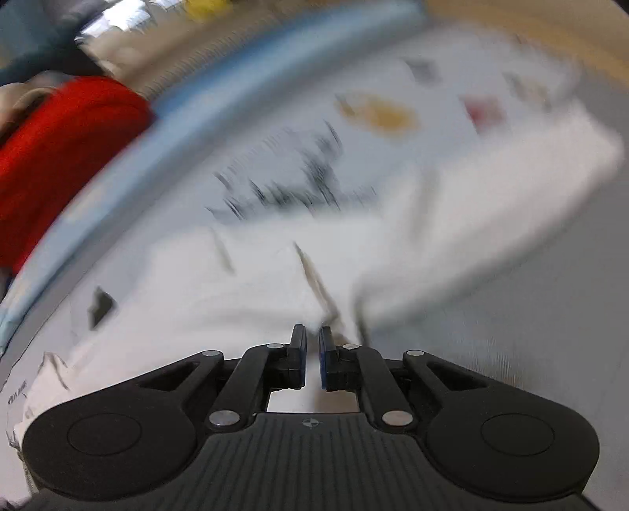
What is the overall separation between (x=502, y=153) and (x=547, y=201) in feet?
0.266

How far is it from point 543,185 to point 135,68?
4.066 ft

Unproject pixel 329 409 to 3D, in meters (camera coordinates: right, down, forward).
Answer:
(0.011, 0.094, 0.173)

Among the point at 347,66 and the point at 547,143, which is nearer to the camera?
the point at 547,143

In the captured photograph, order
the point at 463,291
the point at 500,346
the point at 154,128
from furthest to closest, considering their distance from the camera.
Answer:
the point at 154,128
the point at 463,291
the point at 500,346

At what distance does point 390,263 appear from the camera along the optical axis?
9.27 inches

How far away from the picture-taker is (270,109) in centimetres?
45.8

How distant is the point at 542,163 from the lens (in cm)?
23.8

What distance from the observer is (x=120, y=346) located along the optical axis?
27.8 cm

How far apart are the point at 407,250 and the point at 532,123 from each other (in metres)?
0.276

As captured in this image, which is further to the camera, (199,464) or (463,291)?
(463,291)

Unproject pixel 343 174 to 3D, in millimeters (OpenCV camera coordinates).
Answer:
(34, -97, 309)

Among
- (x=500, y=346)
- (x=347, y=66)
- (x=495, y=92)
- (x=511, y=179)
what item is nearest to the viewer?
(x=500, y=346)

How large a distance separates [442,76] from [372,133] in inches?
8.24

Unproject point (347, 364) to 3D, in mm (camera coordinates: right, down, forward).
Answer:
(12, 35, 97)

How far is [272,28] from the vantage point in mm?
909

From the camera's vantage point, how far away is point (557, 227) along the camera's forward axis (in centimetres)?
19.9

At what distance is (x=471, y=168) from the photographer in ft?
0.863

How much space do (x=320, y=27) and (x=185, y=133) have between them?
60.5 cm

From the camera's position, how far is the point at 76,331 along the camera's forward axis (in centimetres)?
31.9

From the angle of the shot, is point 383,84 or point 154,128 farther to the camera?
point 154,128

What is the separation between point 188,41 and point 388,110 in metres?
0.977

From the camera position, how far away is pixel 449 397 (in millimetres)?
62
